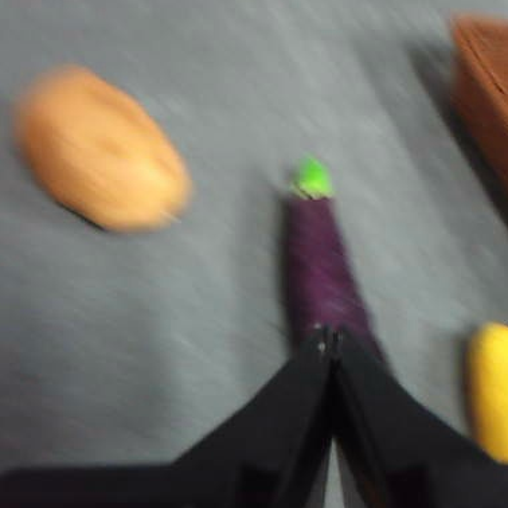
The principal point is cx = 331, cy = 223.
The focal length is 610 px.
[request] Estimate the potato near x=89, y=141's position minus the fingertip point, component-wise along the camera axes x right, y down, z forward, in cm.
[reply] (-11.4, -6.6, 15.6)
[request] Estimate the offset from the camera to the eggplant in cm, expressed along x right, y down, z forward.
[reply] (-0.4, 3.6, 31.4)
